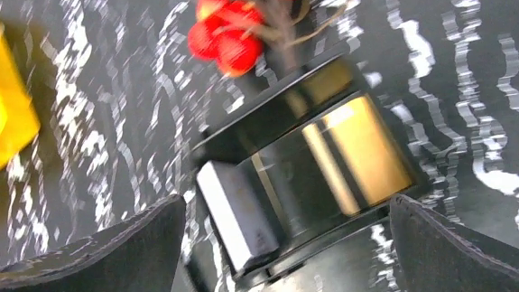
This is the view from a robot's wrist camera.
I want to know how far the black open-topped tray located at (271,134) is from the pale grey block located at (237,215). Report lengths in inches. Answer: A straight line from the black open-topped tray located at (271,134) to the pale grey block located at (237,215) would be 3 in long.
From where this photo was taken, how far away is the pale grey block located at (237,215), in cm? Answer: In camera coordinates, the pale grey block located at (237,215) has a depth of 28 cm.
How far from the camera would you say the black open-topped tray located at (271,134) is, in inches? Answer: From the viewpoint of this photo, the black open-topped tray located at (271,134) is 12 in away.
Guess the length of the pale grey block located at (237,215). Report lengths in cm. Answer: Judging from the image, the pale grey block located at (237,215) is about 9 cm long.
